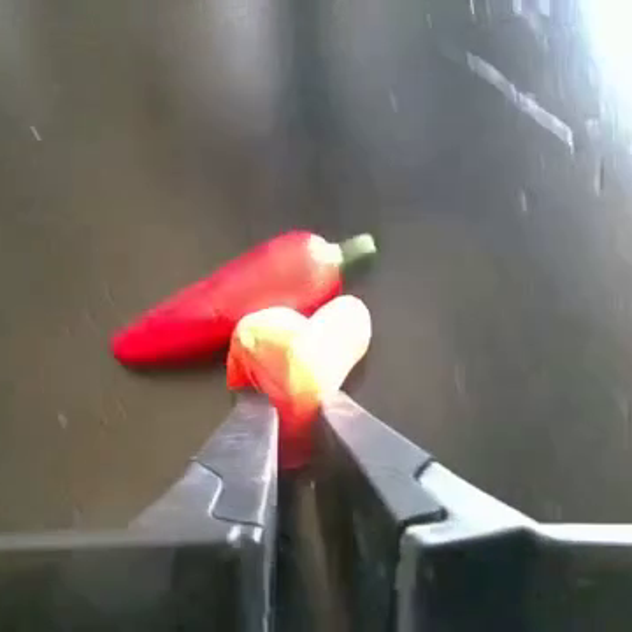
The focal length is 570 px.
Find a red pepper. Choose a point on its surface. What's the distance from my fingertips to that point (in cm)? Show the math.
Where the fingertips would meet: pixel (307, 414), depth ≈ 10.9 cm
Red pepper: pixel (285, 274), depth ≈ 12.5 cm
Ahead = object depth - fingertip depth = 12.5 - 10.9 = 1.6 cm
Right of the fingertips ≈ -0.3 cm
Down from the fingertips ≈ -2.8 cm
Straight-line distance = sqrt(ahead^2 + right^2 + down^2) = sqrt(1.6^2 + (-0.3)^2 + (-2.8)^2) = 3.2 cm
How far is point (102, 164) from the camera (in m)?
0.17
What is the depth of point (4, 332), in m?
0.14
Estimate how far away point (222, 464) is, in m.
0.07
